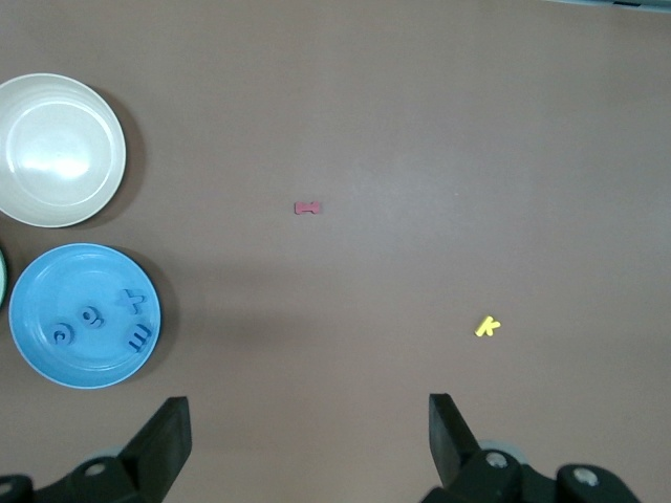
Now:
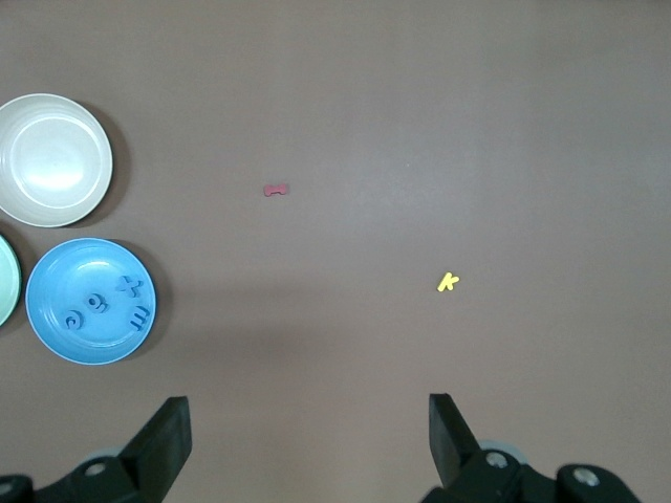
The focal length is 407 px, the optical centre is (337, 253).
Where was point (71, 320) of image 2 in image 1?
[60, 334]
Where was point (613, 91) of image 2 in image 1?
out of view
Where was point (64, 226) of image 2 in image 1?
[62, 228]
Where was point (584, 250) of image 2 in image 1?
[637, 304]
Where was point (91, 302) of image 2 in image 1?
[86, 316]
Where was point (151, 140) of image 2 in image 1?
[171, 139]
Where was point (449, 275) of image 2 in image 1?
[490, 319]
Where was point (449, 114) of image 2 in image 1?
[506, 142]
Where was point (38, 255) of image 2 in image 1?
[28, 258]
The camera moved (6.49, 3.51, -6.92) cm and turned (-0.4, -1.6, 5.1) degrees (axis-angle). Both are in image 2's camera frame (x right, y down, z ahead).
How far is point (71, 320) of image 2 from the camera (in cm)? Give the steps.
Same point in image 1: (60, 334)
Lens distortion: small
With the camera's turn undone = (60, 334) rotated by (0.4, 1.6, -5.1) degrees = (85, 353)
Parallax in y = 353 - 320 = 33 px
Pixels from centre = 353 - 253 = 100 px
Depth = (focal length * move down - pixels from centre * move ahead) / parallax = (407 * 3.51 - 100 * (-6.92)) / 33 = (1428.57 - (-692)) / 33 = 2120.57 / 33 = 64.3 cm
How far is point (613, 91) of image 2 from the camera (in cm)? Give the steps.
Same point in image 1: out of view, so can't triangulate
Depth by eye ~ 63.1 cm
